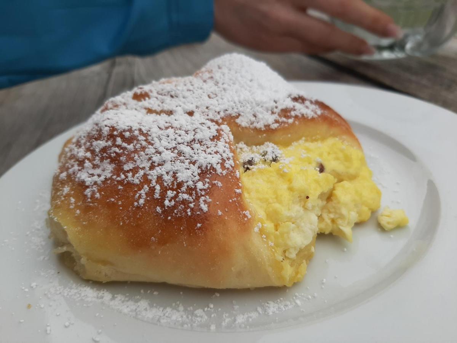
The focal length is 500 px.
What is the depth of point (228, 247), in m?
0.159
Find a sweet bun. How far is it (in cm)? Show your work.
Location: (204, 182)
Endpoints: (48, 212), (361, 152)
Size in pixels = √((361 - 48)² + (212 - 152)²) = 319 px
Actual size ≈ 11.0 cm
Distance = focal length · actual size / size in pixels = 500 · 11.0 / 319 = 17.2 cm
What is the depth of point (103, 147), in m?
0.179
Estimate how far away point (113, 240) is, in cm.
16.3
